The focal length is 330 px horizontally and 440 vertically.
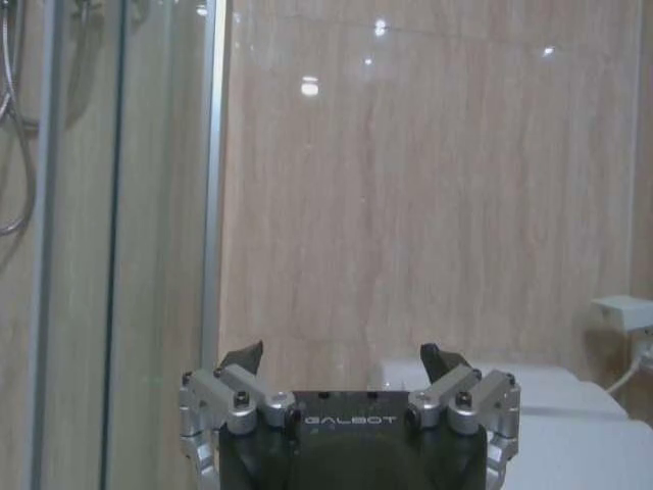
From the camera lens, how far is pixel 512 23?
855 millimetres

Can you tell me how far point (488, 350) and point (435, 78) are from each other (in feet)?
1.760

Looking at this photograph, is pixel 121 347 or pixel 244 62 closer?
pixel 121 347

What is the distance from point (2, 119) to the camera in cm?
77.6

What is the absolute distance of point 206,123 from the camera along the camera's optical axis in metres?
0.769

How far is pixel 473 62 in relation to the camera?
84.4 cm

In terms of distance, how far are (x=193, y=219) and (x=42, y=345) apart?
381 mm

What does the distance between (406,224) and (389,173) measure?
0.105m

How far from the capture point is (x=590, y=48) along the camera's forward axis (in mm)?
871

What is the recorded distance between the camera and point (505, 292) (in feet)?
2.766

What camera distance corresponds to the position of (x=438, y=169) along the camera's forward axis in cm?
83.2

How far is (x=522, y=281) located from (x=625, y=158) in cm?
37.3

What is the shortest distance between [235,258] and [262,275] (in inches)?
2.87

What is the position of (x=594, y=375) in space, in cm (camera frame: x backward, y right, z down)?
(-85.5, 68.5, 24.5)

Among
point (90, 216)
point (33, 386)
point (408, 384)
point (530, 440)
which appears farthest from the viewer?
point (90, 216)

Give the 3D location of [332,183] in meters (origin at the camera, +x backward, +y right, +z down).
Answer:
(-0.818, 0.003, -0.123)

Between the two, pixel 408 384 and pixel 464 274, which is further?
pixel 464 274

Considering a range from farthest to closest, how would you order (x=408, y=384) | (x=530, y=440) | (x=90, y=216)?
(x=90, y=216) > (x=408, y=384) > (x=530, y=440)

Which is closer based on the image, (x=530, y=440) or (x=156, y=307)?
(x=530, y=440)

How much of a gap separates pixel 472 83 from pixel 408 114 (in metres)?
0.180

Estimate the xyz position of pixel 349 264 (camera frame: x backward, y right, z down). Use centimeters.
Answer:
(-81.8, 4.6, 2.8)

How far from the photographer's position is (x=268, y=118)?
2.676 ft

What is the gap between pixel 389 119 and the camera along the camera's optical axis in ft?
2.714
